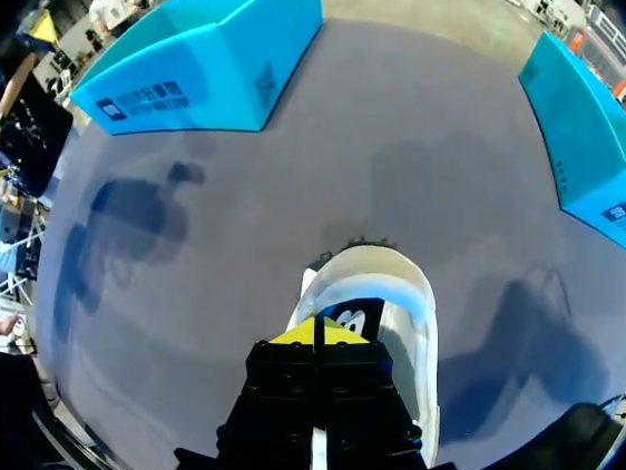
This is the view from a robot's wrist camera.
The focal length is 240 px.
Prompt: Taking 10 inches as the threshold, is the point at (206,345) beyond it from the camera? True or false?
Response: false

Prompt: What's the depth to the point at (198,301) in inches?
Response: 8.1 inches

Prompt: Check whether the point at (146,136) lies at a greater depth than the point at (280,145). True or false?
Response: true

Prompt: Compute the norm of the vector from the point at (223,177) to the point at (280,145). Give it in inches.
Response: 2.8 inches

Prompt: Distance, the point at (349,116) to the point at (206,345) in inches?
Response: 11.3 inches

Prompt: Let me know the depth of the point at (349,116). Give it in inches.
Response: 9.4 inches

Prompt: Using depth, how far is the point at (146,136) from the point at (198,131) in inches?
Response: 4.6 inches

